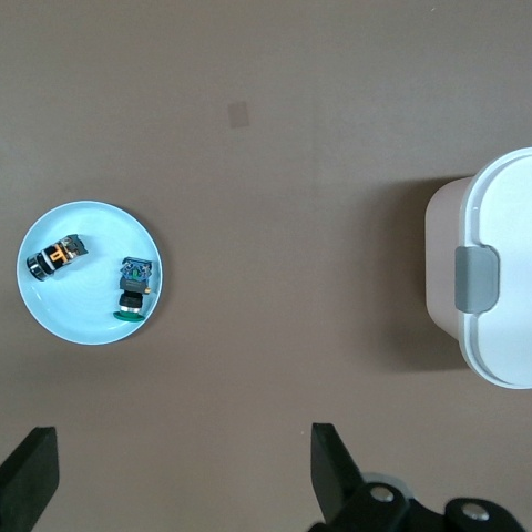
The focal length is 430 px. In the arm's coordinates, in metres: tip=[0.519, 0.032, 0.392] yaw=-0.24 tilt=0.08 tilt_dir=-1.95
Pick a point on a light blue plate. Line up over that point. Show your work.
Light blue plate: at (90, 226)
Where the gripper would land: (209, 268)
Offset right in the image ~ -0.151 m
Offset up in the image ~ 0.059 m
Image right, in the arm's axes = (cos(yaw), sin(yaw)) = (cos(-0.24), sin(-0.24)) = (0.971, -0.238)
Image up, in the arm's axes = (-sin(yaw), cos(yaw)) = (0.238, 0.971)
Move = offset right * image right + offset up * image up = -0.151 * (0.971, -0.238) + 0.059 * (0.238, 0.971) = (-0.133, 0.093) m
New position = tip + move = (0.519, 0.032) + (-0.133, 0.093) = (0.386, 0.125) m
Distance to move = sqrt((-0.133)**2 + 0.093**2) = 0.162 m
Lined up already (within 0.02 m)? 0.162 >= 0.02, so no
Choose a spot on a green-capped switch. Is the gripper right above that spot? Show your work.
Green-capped switch: at (132, 290)
Where the gripper would land: (209, 268)
Offset right in the image ~ -0.096 m
Offset up in the image ~ -0.020 m
Image right, in the arm's axes = (cos(yaw), sin(yaw)) = (cos(-0.24), sin(-0.24)) = (0.971, -0.238)
Image up, in the arm's axes = (-sin(yaw), cos(yaw)) = (0.238, 0.971)
Move = offset right * image right + offset up * image up = -0.096 * (0.971, -0.238) + (-0.020) * (0.238, 0.971) = (-0.098, 0.003) m
New position = tip + move = (0.519, 0.032) + (-0.098, 0.003) = (0.421, 0.035) m
Distance to move = sqrt((-0.098)**2 + 0.003**2) = 0.098 m
Lined up (within 0.02 m)? 0.098 >= 0.02, so no
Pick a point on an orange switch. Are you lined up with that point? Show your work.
Orange switch: at (57, 257)
Where the gripper would land: (209, 268)
Offset right in the image ~ -0.185 m
Offset up in the image ~ 0.024 m
Image right, in the arm's axes = (cos(yaw), sin(yaw)) = (cos(-0.24), sin(-0.24)) = (0.971, -0.238)
Image up, in the arm's axes = (-sin(yaw), cos(yaw)) = (0.238, 0.971)
Move = offset right * image right + offset up * image up = -0.185 * (0.971, -0.238) + 0.024 * (0.238, 0.971) = (-0.174, 0.067) m
New position = tip + move = (0.519, 0.032) + (-0.174, 0.067) = (0.345, 0.099) m
Distance to move = sqrt((-0.174)**2 + 0.067**2) = 0.186 m
Lined up (within 0.02 m)? 0.186 >= 0.02, so no
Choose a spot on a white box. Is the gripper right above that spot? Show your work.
White box: at (521, 288)
Where the gripper would land: (209, 268)
Offset right in the image ~ 0.302 m
Offset up in the image ~ -0.001 m
Image right, in the arm's axes = (cos(yaw), sin(yaw)) = (cos(-0.24), sin(-0.24)) = (0.971, -0.238)
Image up, in the arm's axes = (-sin(yaw), cos(yaw)) = (0.238, 0.971)
Move = offset right * image right + offset up * image up = 0.302 * (0.971, -0.238) + (-0.001) * (0.238, 0.971) = (0.293, -0.073) m
New position = tip + move = (0.519, 0.032) + (0.293, -0.073) = (0.812, -0.041) m
Distance to move = sqrt(0.293**2 + (-0.073)**2) = 0.302 m
Lined up (within 0.02 m)? 0.302 >= 0.02, so no
